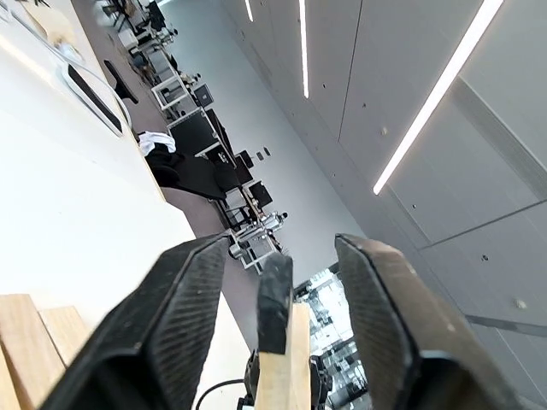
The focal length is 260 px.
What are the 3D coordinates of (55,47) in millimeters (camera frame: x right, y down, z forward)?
(-492, -389, 563)

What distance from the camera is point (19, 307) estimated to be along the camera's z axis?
0.20m

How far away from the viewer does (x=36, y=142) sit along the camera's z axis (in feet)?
1.16

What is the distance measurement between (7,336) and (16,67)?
0.45 metres

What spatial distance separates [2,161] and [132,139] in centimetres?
48.7

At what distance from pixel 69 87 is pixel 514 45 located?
2095 millimetres

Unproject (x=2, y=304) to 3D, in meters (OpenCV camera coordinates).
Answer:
(-0.202, 0.059, 0.186)

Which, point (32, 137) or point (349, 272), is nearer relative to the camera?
point (349, 272)

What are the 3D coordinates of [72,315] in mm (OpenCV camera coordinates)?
(-190, 85, 238)

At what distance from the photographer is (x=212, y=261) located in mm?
84

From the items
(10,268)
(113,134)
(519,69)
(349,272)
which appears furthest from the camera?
(519,69)

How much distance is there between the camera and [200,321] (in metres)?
0.08

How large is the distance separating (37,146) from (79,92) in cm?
28.0

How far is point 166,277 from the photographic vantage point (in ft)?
0.21

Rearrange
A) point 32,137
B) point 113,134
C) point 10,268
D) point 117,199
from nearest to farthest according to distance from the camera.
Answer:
point 10,268 < point 32,137 < point 117,199 < point 113,134

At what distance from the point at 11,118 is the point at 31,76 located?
156mm

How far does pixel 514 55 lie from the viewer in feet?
4.76

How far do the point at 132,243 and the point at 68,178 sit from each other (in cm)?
13.2

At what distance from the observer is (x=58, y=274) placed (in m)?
0.28

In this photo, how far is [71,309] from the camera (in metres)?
0.24

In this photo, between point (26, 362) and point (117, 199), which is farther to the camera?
point (117, 199)

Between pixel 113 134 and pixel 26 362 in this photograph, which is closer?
pixel 26 362

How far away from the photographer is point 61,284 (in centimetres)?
27.2
